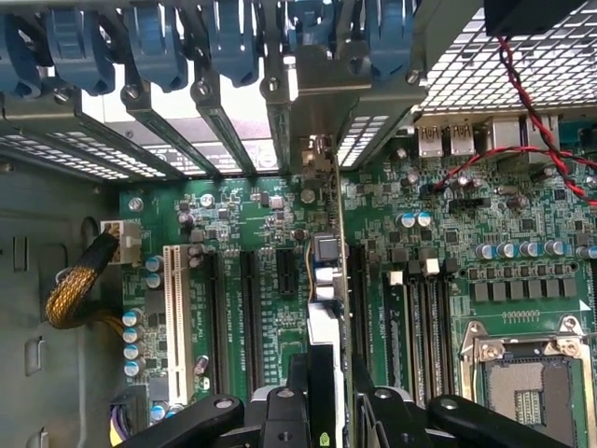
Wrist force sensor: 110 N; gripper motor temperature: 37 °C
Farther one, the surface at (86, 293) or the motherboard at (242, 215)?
The motherboard at (242, 215).

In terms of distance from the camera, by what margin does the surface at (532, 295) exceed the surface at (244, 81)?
10.6 cm.

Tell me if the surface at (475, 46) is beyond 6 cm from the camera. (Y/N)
Y.

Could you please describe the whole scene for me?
The view looks into an open metal computer case with a green circuit board full of slots, connectors and small components. A black gripper reaches in from the bottom edge, next to a card standing upright in the middle. Blue plastic clips line the top left, and a red and black twisted cable hangs at the top right.

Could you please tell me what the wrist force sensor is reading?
The wrist force sensor is reading 110 N.

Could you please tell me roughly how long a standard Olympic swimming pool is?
A standard Olympic swimming pool is 50 metres long.

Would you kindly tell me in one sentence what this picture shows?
It shows a black gripper reaching into an open computer case, near a card standing upright over a green circuit board.

